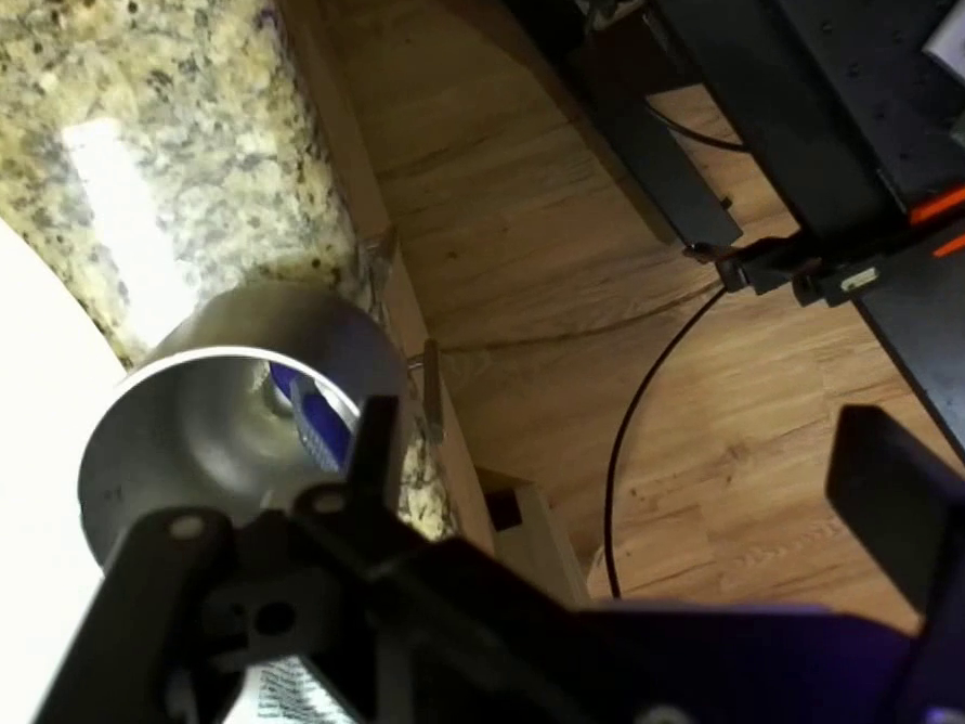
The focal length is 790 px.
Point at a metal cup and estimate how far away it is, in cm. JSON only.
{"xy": [195, 443], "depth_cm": 27.2}
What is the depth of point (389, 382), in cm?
24.5
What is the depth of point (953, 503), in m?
0.125
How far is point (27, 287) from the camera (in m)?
0.305
